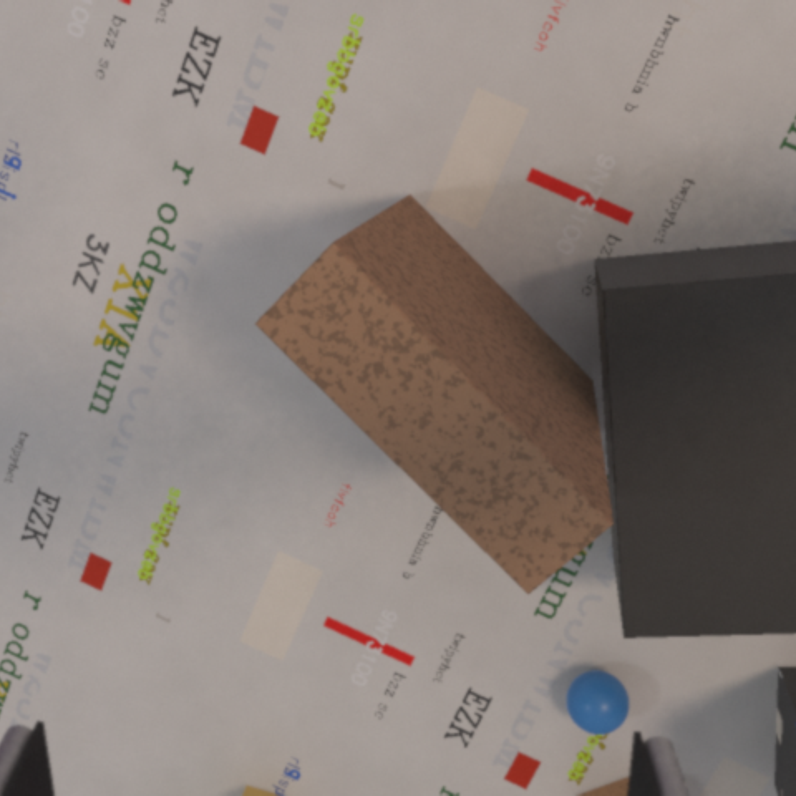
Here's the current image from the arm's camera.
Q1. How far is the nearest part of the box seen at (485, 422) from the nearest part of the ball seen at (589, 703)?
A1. 13.1 centimetres

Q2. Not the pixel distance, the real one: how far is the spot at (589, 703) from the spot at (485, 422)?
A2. 26.1 centimetres

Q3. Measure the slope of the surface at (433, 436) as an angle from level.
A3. 0°

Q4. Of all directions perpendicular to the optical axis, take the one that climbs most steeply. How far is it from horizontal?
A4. 17°

